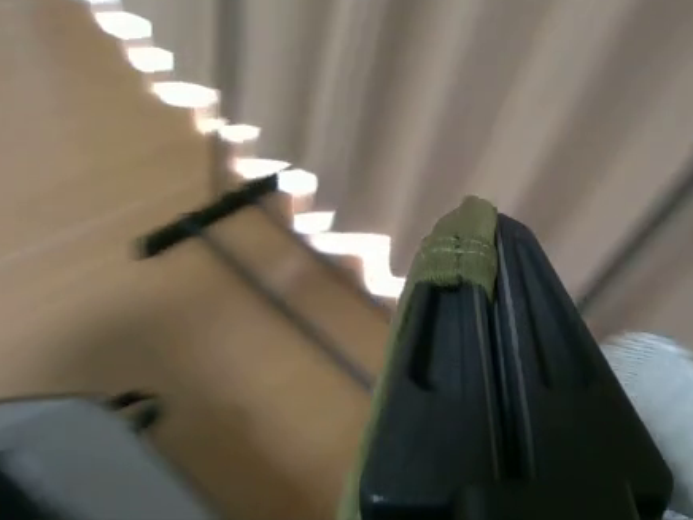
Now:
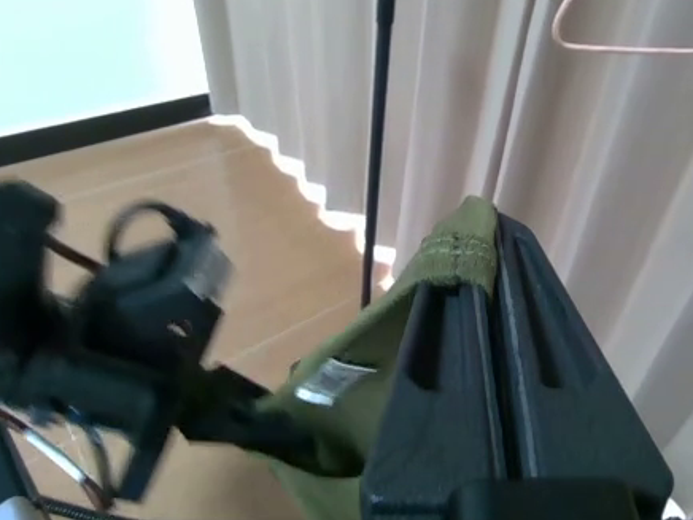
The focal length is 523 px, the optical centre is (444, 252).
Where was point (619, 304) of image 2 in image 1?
[476, 169]
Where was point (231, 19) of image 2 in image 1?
out of view
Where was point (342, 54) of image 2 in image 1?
out of view
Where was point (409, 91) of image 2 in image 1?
out of view
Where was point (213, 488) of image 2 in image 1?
[49, 367]
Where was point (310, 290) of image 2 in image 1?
[153, 163]
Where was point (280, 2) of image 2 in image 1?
out of view
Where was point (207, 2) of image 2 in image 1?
out of view
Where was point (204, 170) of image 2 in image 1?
[0, 19]
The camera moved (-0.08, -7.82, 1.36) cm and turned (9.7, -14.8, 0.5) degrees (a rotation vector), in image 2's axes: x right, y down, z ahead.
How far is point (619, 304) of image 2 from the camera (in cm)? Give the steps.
Same point in image 1: (476, 169)
Lens distortion: small
Corrected for the turn = (476, 169) rotated by (-9.7, 14.8, -0.5) degrees = (616, 256)
Shift in y = 256 - 304 = -48 px
Pixels from centre = 256 - 252 = 4 px
Depth = (focal length * move down - pixels from centre * move ahead) / shift = (523 * (-7.82) - 4 * 1.36) / (-48) = (-4089.86 - 5.44) / (-48) = -4095.3 / (-48) = 85.3 cm
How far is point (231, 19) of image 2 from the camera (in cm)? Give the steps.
Same point in image 1: out of view, so can't triangulate
Estimated depth: about 130.0 cm
